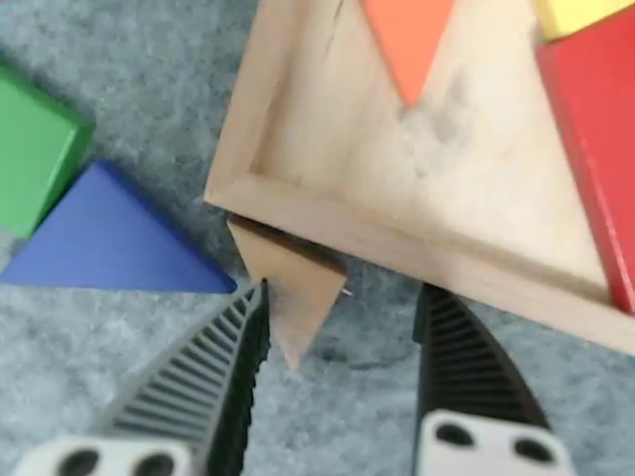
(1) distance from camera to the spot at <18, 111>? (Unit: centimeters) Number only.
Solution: 11.2
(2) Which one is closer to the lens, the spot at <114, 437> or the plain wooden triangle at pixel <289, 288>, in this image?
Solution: spot at <114, 437>
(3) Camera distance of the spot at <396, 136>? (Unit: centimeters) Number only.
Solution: 11.3
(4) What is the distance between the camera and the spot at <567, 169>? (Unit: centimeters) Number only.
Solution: 11.2
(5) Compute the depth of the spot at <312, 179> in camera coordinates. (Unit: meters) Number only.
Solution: 0.117
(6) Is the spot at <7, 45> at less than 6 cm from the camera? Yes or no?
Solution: No.
